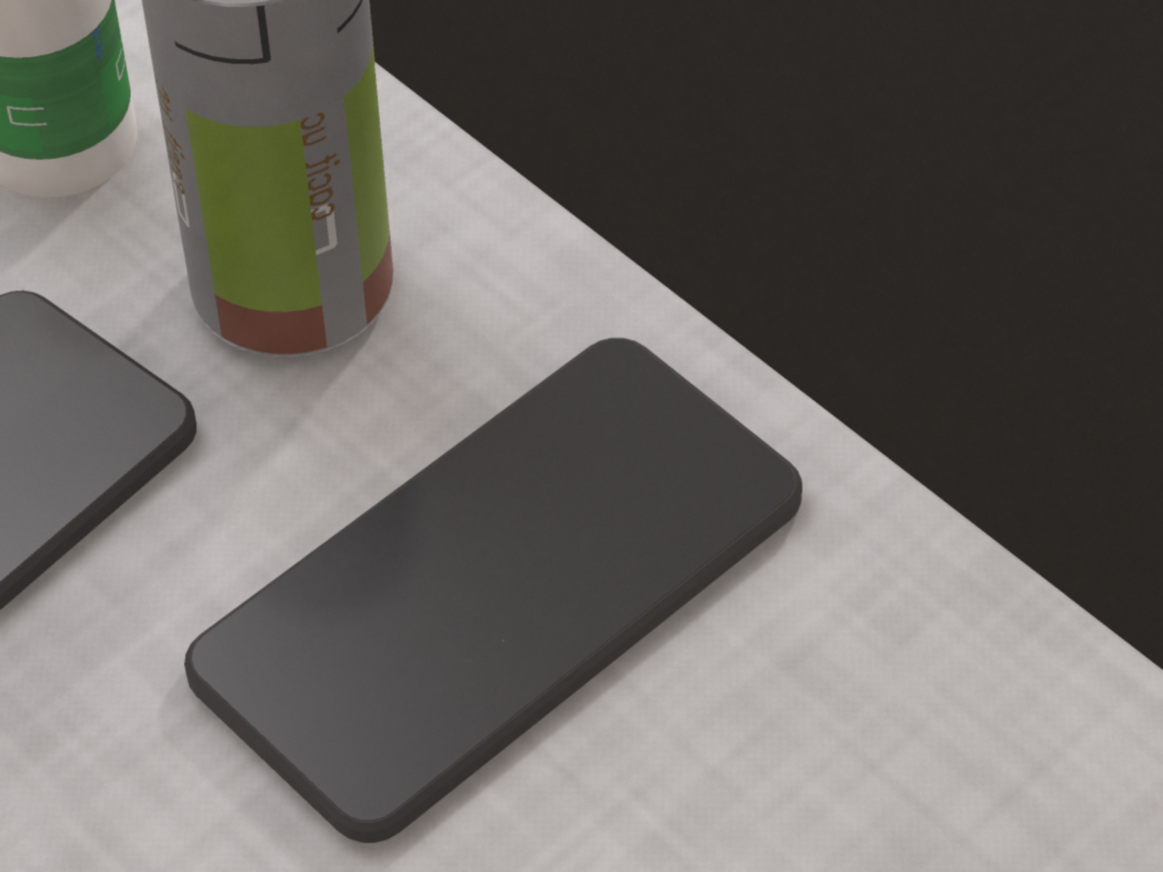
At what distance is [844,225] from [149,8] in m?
0.440

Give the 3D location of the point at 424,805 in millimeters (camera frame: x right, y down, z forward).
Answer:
(-36, 85, 743)

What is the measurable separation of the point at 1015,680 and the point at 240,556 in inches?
7.51

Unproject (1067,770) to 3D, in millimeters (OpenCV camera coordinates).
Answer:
(113, 78, 752)

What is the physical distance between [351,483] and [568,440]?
0.055 m

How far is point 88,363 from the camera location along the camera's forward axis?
0.820 meters

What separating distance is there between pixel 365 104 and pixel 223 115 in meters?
0.038

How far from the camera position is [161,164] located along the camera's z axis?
0.873 meters

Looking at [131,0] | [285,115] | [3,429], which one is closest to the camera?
[285,115]

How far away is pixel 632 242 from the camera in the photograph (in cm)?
126.4

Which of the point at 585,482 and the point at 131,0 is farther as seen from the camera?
the point at 131,0

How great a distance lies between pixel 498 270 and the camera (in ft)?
2.783

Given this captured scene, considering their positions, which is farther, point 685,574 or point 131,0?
point 131,0

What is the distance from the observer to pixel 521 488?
2.604 feet

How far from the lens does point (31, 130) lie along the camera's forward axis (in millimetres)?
845

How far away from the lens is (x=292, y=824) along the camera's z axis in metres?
0.745

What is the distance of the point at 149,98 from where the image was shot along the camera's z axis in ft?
2.915

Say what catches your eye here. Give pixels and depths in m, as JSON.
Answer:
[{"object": "phone", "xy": [490, 587], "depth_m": 0.776}]
